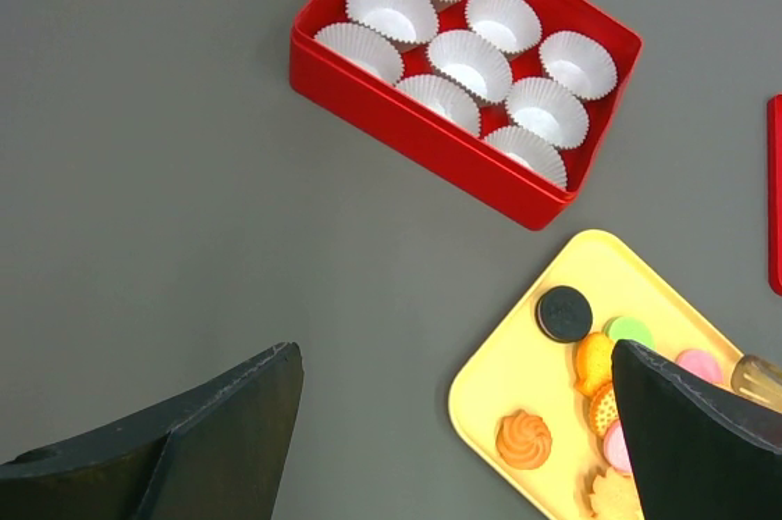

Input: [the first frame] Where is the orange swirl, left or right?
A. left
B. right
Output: B
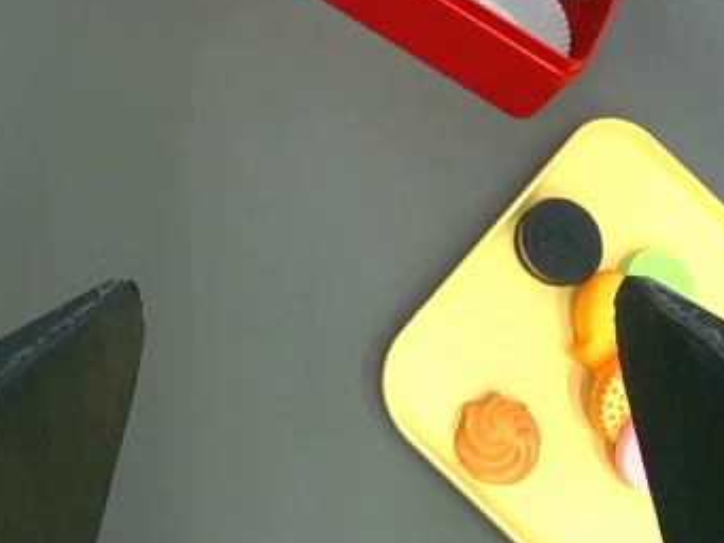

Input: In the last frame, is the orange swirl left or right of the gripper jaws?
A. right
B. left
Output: A
